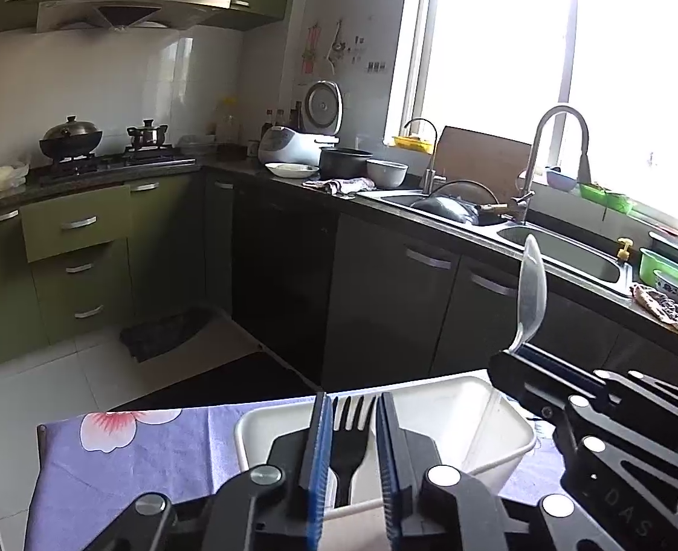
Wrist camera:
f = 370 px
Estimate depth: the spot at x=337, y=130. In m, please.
~1.57 m

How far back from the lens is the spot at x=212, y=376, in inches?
~57 in

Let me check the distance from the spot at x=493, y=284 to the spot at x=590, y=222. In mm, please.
~611 mm

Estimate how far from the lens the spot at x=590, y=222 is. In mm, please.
~1046 mm

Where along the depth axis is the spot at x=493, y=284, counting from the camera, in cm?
~77 cm

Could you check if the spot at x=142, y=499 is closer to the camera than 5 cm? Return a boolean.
False

